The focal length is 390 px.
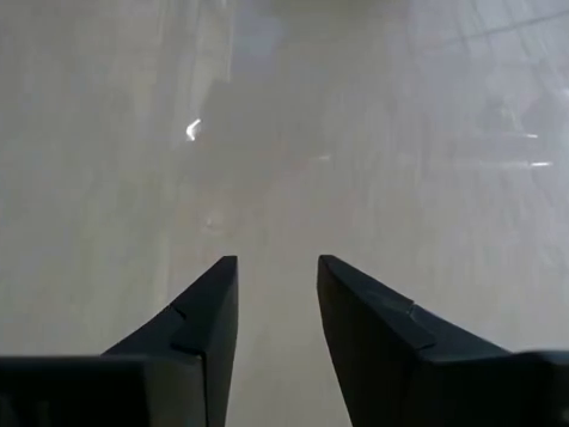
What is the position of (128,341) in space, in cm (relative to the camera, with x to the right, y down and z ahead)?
(-2.5, 2.0, 6.0)

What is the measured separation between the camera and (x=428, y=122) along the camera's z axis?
0.27 m

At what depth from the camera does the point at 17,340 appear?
0.18m

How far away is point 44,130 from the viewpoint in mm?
234

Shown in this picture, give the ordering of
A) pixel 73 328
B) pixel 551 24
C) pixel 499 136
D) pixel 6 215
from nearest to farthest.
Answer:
pixel 73 328, pixel 6 215, pixel 499 136, pixel 551 24

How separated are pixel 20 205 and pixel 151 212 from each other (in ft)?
0.25

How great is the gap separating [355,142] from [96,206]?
0.17 m

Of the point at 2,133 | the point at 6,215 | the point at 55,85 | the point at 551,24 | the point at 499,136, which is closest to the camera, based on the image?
the point at 6,215

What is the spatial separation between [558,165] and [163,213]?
0.839ft

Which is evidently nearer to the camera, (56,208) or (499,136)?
(56,208)

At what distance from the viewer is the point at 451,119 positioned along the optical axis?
0.28 m

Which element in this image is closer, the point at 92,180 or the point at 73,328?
the point at 73,328

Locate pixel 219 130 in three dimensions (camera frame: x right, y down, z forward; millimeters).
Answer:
(-43, -54, 249)

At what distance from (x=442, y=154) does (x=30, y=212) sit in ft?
0.84

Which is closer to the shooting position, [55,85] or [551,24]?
[55,85]

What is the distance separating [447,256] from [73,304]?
0.672 ft

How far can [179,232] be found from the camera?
0.21m

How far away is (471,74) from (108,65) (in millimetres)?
266

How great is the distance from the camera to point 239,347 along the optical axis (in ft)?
0.63

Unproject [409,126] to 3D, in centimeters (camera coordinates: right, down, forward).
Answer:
(8.3, -5.9, 26.8)

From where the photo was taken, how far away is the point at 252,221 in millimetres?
223

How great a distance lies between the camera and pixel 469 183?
0.25m

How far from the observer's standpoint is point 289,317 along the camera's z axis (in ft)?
0.66
